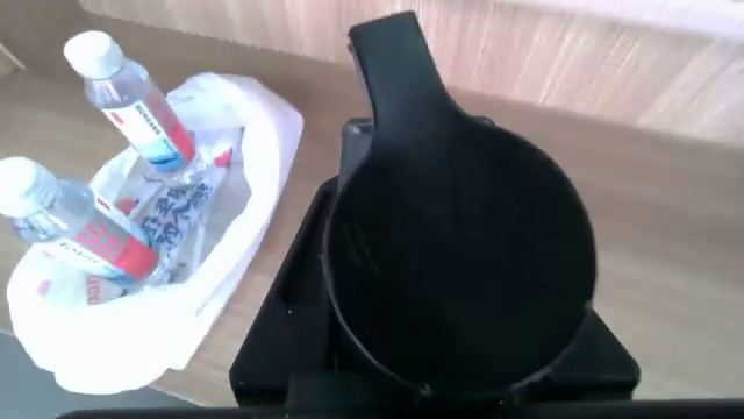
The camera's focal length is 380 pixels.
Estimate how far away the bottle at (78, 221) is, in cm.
29.2
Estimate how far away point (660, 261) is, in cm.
40.2
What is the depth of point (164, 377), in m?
0.366
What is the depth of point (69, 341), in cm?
32.8
